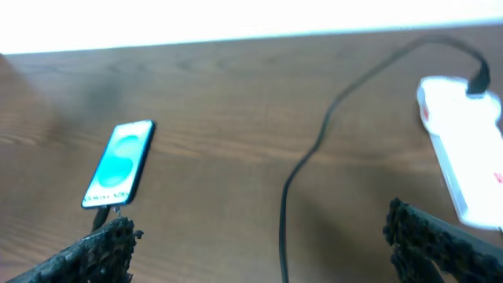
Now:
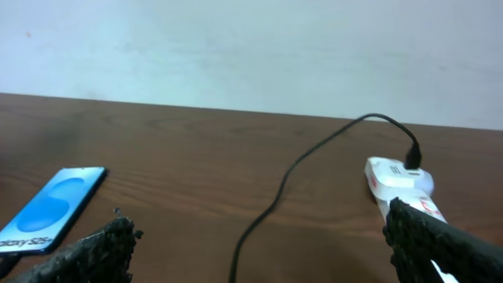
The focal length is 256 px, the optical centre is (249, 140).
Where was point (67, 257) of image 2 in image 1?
on the gripper
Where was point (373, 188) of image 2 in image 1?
[425, 119]
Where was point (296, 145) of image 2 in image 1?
[339, 72]
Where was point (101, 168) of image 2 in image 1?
[149, 121]
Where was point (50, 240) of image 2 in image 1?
[127, 194]
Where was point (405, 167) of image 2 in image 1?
[468, 92]
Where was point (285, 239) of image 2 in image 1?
[331, 178]
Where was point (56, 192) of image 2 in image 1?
[119, 150]
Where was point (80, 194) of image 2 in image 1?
[138, 150]
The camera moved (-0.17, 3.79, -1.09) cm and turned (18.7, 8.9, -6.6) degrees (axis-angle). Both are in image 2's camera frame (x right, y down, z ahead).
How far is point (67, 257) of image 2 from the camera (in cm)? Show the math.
Match in image 1: it moves with the camera, so can't triangulate
Depth: about 6.7 cm
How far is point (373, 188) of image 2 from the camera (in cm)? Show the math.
Match in image 1: (425, 119)
Lens distortion: small
Corrected for the turn = (425, 119) rotated by (-18.7, -8.9, 6.6) degrees = (373, 219)
Parallax in y = 219 - 188 = 31 px
Pixels from centre = 219 - 140 = 79 px
Depth = (focal length * move down - pixels from centre * move ahead) / parallax = (256 * 3.79 - 79 * (-1.09)) / 31 = (970.24 - (-86.11)) / 31 = 1056.35 / 31 = 34.1 cm
